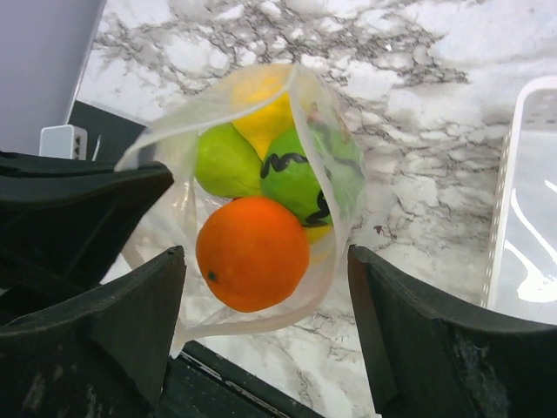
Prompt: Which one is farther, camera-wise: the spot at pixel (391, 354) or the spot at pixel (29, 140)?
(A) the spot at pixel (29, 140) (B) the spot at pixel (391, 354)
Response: A

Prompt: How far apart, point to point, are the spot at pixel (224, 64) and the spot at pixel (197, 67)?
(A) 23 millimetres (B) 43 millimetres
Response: B

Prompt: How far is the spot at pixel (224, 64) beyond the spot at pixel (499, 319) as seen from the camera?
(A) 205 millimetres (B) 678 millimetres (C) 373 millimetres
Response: C

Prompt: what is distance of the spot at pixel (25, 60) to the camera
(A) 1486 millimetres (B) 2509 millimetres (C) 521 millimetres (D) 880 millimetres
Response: C

